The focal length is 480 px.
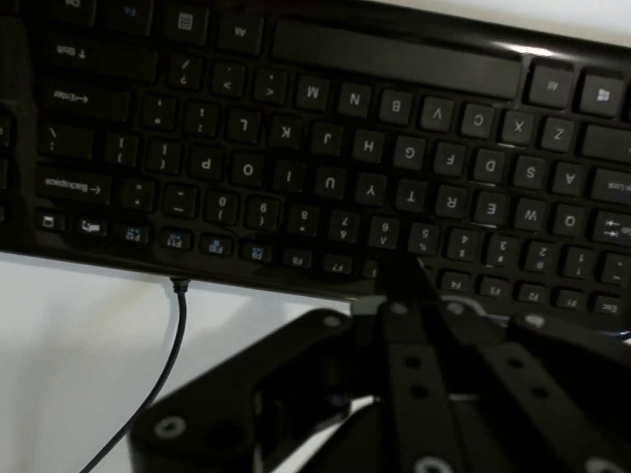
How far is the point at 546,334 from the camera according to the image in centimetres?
11.5

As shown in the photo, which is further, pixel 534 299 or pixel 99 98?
pixel 534 299

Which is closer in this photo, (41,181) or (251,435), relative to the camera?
(251,435)

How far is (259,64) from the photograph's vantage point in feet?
0.70

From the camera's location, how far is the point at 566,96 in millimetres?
219

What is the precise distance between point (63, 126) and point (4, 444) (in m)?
0.18

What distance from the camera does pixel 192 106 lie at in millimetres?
213

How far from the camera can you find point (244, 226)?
0.22 metres

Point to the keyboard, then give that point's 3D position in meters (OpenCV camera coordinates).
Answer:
[279, 132], at (-0.016, -0.047, 0.216)

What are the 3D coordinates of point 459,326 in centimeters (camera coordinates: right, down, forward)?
(3.6, 2.2, 12.0)

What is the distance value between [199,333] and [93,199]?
0.09 metres

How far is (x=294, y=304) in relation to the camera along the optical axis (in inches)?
9.87

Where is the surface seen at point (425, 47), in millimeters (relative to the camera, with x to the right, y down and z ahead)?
(48, -83, 213)

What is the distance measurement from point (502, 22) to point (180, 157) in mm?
162

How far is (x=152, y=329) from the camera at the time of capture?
0.25 meters

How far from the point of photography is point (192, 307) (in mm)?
249

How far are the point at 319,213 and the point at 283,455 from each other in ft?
0.42

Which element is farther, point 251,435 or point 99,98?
point 99,98
